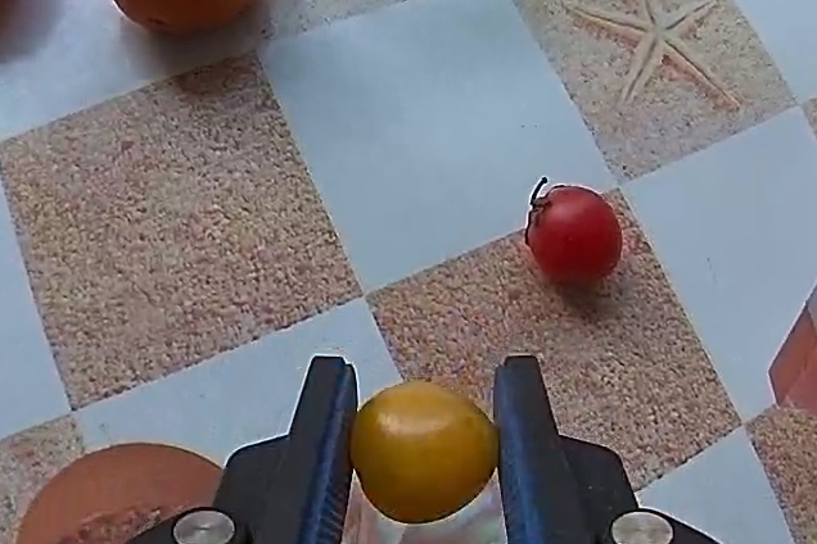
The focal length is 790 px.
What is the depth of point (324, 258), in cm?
16.6
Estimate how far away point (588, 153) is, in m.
0.187
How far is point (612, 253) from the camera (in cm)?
16.5
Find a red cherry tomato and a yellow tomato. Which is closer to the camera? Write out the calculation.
Red cherry tomato: pixel (578, 240), depth ≈ 16.2 cm
Yellow tomato: pixel (420, 436), depth ≈ 11.1 cm
Compare the depths: 11.1 < 16.2
Closer: yellow tomato
